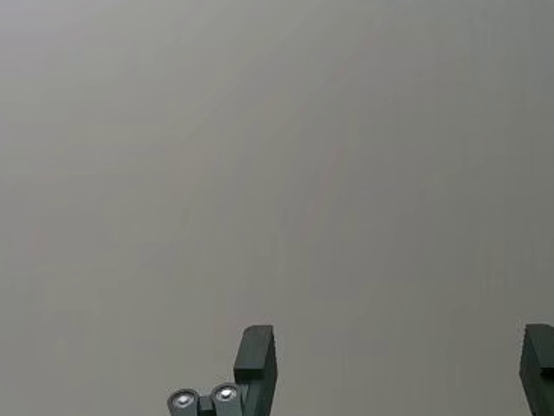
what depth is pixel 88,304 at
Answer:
The depth is 47.0 cm.
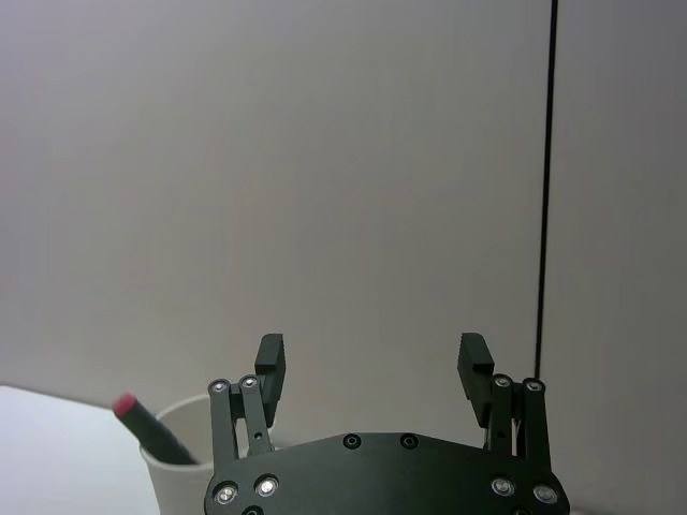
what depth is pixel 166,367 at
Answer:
The depth is 48.2 cm.
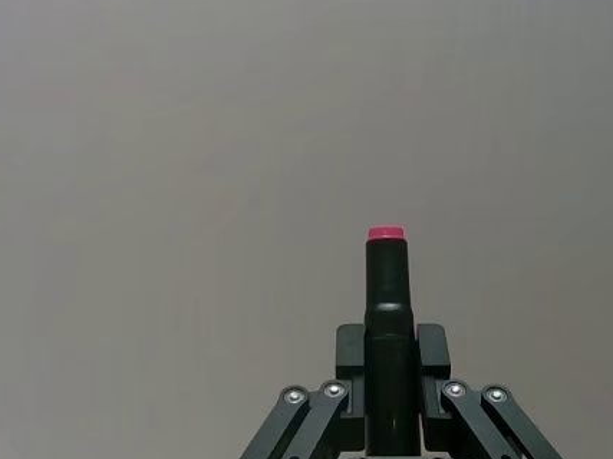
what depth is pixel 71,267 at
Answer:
The depth is 35.5 cm.
